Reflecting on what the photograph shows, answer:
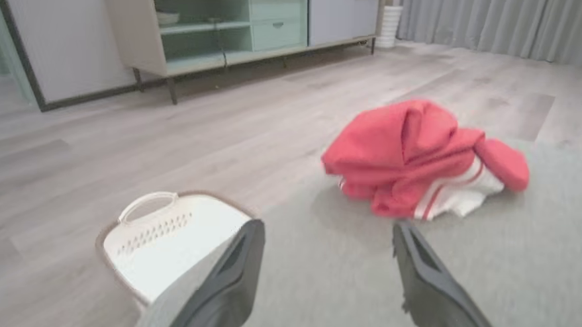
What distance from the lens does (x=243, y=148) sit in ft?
4.132

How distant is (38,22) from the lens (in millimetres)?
1551

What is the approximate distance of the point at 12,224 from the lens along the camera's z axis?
88.0 centimetres

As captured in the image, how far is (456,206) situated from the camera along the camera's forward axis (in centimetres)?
25.5

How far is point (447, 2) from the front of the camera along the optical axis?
3386 mm

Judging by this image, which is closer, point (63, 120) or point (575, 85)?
point (63, 120)

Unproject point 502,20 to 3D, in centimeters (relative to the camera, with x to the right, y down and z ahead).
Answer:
(205.6, -140.5, 308.7)

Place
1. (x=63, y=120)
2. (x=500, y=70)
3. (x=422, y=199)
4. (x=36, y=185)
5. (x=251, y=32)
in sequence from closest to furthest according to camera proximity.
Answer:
(x=422, y=199), (x=36, y=185), (x=63, y=120), (x=251, y=32), (x=500, y=70)

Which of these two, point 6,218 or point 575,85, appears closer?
point 6,218

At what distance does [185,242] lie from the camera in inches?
26.03

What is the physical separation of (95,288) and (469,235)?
726 mm

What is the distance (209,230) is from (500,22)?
3.621 meters

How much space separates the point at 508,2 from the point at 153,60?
3204mm

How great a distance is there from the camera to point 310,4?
2.148m

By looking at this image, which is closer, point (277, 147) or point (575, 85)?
point (277, 147)

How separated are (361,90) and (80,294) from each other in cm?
168.2

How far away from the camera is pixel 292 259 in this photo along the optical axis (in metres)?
0.233

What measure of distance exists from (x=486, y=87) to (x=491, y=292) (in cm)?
225.0

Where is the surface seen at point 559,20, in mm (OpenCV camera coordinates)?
(2419, -1308, 2780)

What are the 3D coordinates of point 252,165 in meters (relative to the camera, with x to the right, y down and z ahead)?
(-0.128, 0.010, 1.132)

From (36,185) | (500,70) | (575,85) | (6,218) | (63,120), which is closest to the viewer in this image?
(6,218)

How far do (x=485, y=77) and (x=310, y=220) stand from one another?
2507 millimetres

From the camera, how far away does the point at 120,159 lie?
1.195 m
